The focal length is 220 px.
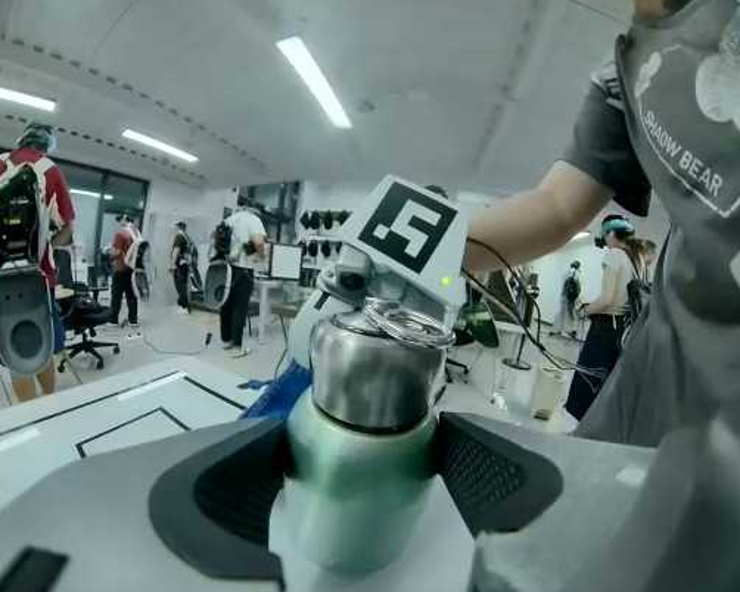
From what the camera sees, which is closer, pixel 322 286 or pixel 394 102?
pixel 322 286

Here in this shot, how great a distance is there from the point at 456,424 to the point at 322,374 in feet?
0.18

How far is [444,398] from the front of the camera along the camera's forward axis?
179.2 cm

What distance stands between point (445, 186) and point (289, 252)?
264.7 cm

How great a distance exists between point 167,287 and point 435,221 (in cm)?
517.3

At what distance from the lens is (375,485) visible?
0.06 m

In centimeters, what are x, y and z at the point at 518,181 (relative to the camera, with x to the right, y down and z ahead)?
(235.9, -183.5, 299.5)

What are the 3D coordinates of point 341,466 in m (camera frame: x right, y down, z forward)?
(-0.010, 0.058, 0.064)

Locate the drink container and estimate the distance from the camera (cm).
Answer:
(370, 410), 6.5 cm

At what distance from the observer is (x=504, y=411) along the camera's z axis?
1.60 metres

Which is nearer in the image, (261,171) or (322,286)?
(322,286)

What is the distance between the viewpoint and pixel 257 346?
2.39 meters

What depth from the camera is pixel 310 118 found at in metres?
2.39

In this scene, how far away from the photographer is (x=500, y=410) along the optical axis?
1.62 meters

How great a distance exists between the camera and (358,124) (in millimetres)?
2499

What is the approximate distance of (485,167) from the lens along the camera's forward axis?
281.9 cm

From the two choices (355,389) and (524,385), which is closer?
(355,389)

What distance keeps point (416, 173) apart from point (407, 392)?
13.428 ft
